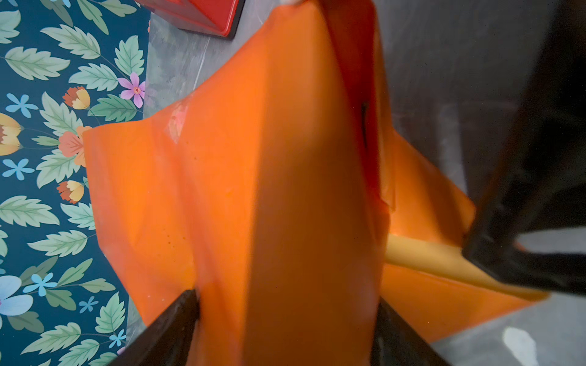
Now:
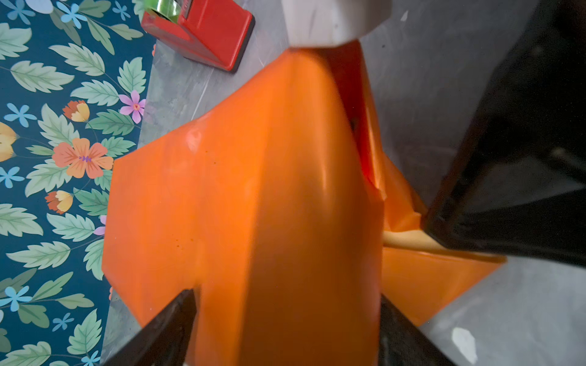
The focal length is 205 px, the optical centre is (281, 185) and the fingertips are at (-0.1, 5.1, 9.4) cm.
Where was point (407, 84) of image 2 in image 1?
[447, 22]
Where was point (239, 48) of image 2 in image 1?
[236, 7]
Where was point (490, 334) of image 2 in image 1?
[556, 338]
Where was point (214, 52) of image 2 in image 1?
[209, 16]
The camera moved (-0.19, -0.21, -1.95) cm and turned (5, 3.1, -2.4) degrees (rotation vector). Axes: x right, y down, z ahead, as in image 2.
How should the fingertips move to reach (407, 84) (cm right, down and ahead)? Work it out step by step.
Same point in image 1: (447, 22)
Lens distortion: small
Corrected for the turn = (447, 22) rotated by (-5, -3.1, 2.4) degrees = (426, 61)
Parallax in y = 61 - 84 = -23 px
Pixels from centre = 61 - 185 = -124 px
Depth = (focal length * move down - pixels from centre * move ahead) / parallax = (205 * (-0.21) - (-124) * (-1.95)) / (-23) = (-43.05 - 241.8) / (-23) = -284.85 / (-23) = 12.4 cm
Right of the camera ~ 7.7 cm
Down from the camera ~ -5.8 cm
Offset = (right, down, depth) - fingertips = (7.7, -5.8, 12.4) - (-0.1, 5.1, 9.4) = (7.8, -10.9, 3.0) cm
If I closed now, would that point be between the fingertips? no
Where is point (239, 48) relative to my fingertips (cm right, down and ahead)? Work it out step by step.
Same point in image 1: (236, 7)
Lens distortion: small
Corrected for the turn = (236, 7) rotated by (-5, -3.1, 2.4) degrees = (234, 33)
Parallax in y = 33 - 48 = -15 px
Pixels from centre = 33 - 185 = -152 px
Depth = (focal length * move down - pixels from centre * move ahead) / parallax = (205 * (-0.21) - (-152) * (-1.95)) / (-15) = (-43.05 - 296.4) / (-15) = -339.45 / (-15) = 22.6 cm
Right of the camera ~ -4.6 cm
Down from the camera ~ -14.2 cm
Offset = (right, down, depth) - fingertips = (-4.6, -14.2, 22.6) - (-0.1, 5.1, 9.4) = (-4.5, -19.3, 13.2) cm
If I closed now, would that point be between the fingertips? no
